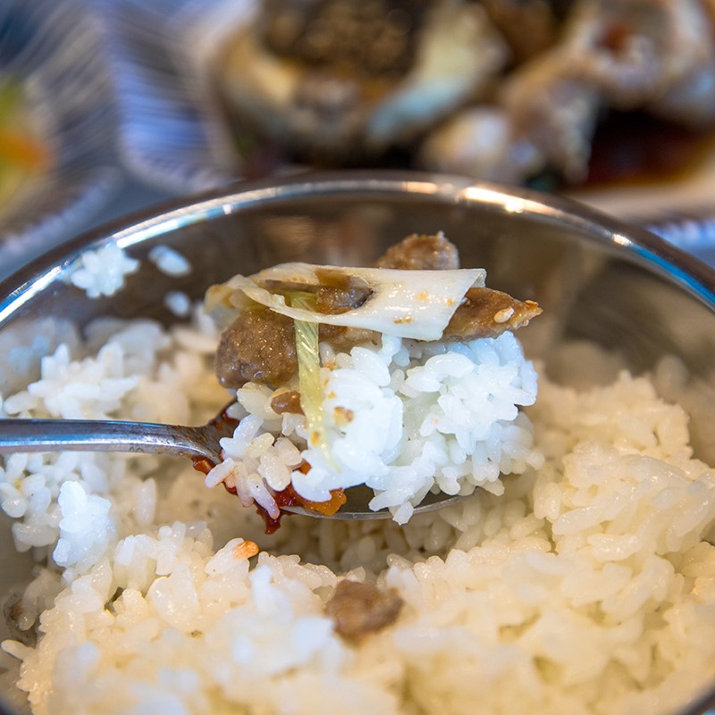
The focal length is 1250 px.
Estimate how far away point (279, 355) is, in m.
0.24
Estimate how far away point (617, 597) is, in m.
0.22
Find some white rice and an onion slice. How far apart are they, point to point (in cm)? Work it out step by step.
White rice: pixel (391, 426), depth ≈ 22.8 cm
Onion slice: pixel (379, 311), depth ≈ 23.2 cm
Offset in the image plane ≈ 2.1 cm
Depth offset = 23.2 - 22.8 = 0.4 cm
Straight-line distance = sqrt(offset in the image plane^2 + depth offset^2) = sqrt(2.1^2 + 0.4^2) = 2.1 cm
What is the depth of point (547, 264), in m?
0.27
